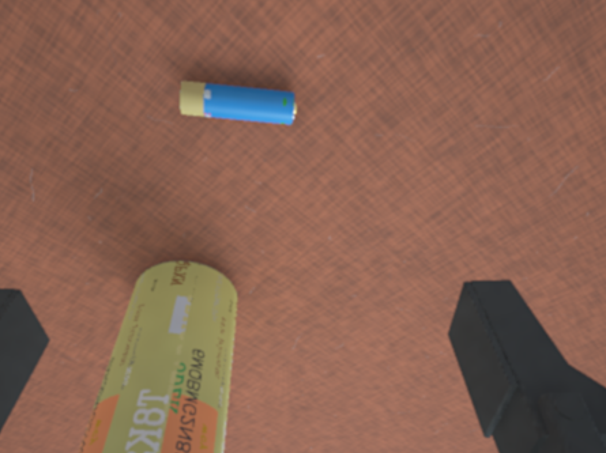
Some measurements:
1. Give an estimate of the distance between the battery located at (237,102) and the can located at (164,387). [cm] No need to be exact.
Estimated: 13 cm.
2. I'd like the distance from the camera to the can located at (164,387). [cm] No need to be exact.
Somewhere near 19 cm.
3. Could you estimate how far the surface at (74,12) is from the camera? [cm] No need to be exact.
Estimated at 17 cm.
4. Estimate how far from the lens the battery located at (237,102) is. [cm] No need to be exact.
The depth is 19 cm.
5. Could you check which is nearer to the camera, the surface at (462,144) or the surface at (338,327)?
the surface at (462,144)
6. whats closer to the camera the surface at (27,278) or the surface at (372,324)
That would be the surface at (27,278).
